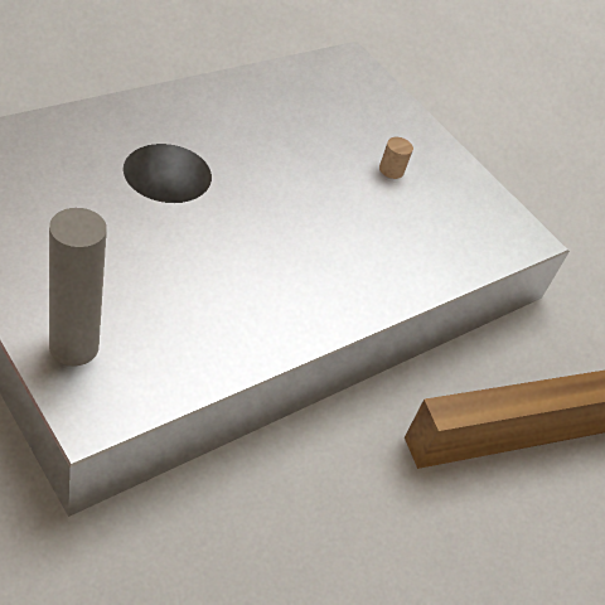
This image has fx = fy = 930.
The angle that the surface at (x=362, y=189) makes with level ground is 0 degrees.
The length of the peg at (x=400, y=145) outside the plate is 1.0 centimeters.
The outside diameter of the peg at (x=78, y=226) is 1.1 centimeters.
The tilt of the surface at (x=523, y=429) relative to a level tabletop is 90 degrees.
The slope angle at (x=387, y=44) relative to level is 0 degrees.
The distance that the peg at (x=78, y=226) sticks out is 3.9 centimeters.
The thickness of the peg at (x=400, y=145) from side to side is 0.8 centimeters.
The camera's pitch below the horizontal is 47 degrees.
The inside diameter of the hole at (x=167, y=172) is 2.4 centimeters.
